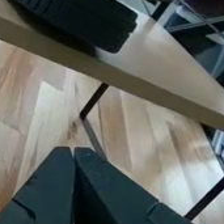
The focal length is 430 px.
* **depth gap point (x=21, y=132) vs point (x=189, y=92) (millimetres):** 115
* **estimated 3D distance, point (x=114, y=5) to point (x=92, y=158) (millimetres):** 141
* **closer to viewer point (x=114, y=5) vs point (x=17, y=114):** point (x=114, y=5)
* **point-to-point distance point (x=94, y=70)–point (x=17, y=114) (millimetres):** 226
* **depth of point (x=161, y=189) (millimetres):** 519
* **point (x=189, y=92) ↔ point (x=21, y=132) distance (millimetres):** 189
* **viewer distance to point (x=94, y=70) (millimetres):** 246
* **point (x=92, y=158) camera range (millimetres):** 97
